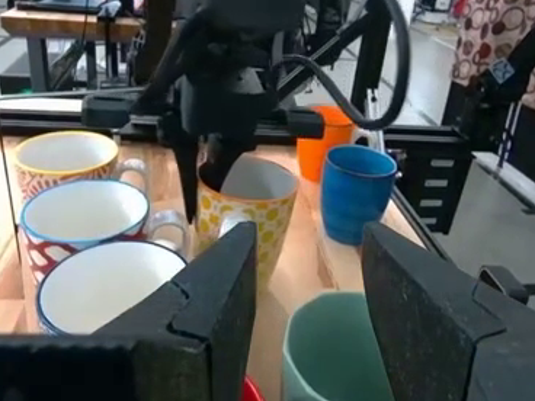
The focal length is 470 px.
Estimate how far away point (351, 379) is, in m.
0.310
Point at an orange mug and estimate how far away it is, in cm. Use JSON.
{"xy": [307, 150], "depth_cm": 69.9}
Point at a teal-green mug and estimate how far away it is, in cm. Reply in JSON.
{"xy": [336, 384], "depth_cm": 31.2}
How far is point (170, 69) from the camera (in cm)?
31.9
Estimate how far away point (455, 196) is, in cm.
93.3
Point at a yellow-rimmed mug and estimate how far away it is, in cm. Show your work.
Pixel: (268, 208)
Edges: (198, 206), (285, 230)
Span in pixels = √((285 − 198)² + (230 − 206)²) = 90 px
Physical span ≈ 7.4 cm
Distance from the camera = focal length × physical span / span in pixels = 470 × 7.4 / 90 = 38.6 cm
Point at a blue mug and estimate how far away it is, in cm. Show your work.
Pixel: (359, 185)
Edges: (343, 241), (365, 146)
Span in pixels = √((365 − 343)² + (241 − 146)²) = 98 px
Physical span ≈ 12.3 cm
Distance from the camera = focal length × physical span / span in pixels = 470 × 12.3 / 98 = 59.0 cm
